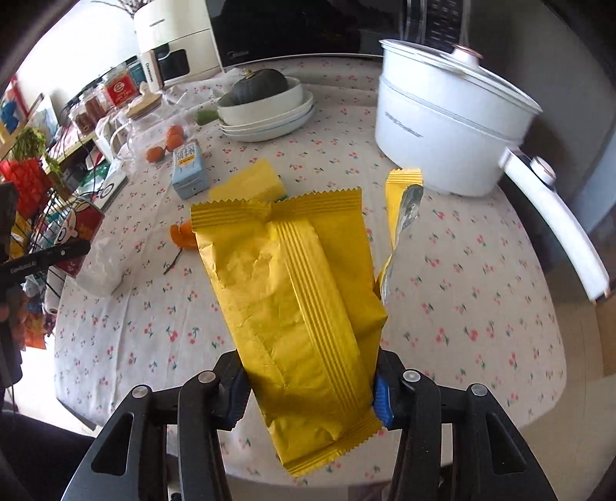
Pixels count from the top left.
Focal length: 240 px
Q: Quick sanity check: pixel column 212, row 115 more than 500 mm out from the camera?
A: No
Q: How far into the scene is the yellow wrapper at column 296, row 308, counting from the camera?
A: 80 mm
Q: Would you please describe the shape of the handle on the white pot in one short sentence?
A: The handle is long and straight, sticking out from the side of the pot.
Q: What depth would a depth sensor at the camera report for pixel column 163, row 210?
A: 296 mm
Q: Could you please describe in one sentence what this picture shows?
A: A black gripper holds a crinkled yellow packet above a table with a floral covering, where a white pot, stacked bowls and other kitchen items are set out.
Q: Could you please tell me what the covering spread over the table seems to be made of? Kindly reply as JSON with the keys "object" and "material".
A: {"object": "table covering", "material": "fabric"}
